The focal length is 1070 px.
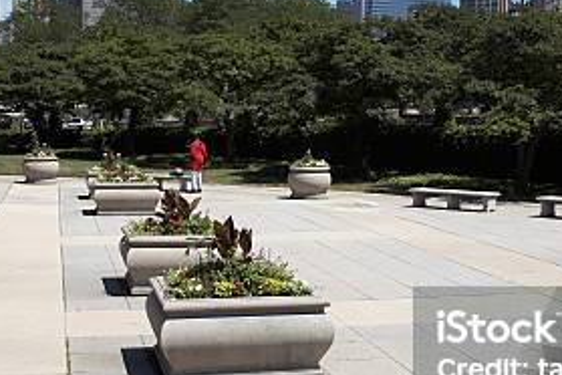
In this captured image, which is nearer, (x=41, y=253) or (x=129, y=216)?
(x=41, y=253)

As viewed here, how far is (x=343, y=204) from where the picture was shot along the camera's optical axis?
93.3ft

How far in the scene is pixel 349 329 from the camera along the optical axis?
1147 centimetres

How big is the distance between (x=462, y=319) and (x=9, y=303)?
5350 millimetres

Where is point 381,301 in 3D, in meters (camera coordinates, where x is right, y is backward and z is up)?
(1.25, -13.23, -1.41)

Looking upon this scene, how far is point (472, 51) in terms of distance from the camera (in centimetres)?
3397

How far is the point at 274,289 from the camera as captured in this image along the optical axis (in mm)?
9090

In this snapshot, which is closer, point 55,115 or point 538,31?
point 538,31

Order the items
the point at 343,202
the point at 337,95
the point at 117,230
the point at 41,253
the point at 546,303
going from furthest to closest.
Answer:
the point at 337,95 → the point at 343,202 → the point at 117,230 → the point at 41,253 → the point at 546,303

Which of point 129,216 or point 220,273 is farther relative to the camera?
point 129,216

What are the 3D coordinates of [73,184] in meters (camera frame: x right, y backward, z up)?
(-6.90, -35.71, 0.10)

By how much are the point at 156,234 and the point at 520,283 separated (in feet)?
16.7

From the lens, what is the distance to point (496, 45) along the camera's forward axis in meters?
32.1

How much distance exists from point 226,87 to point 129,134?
665 cm

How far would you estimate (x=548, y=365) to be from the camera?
32.4ft

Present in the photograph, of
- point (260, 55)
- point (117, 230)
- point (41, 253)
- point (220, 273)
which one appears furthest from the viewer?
point (260, 55)

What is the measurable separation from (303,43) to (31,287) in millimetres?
31104

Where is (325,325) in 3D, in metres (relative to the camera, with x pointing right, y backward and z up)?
(0.37, -8.99, -1.16)

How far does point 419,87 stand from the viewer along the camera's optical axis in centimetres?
3617

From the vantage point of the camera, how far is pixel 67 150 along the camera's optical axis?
56.8m

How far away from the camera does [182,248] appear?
12858 millimetres

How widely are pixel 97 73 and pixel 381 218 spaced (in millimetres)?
29502

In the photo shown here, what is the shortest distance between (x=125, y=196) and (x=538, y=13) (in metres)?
15.3
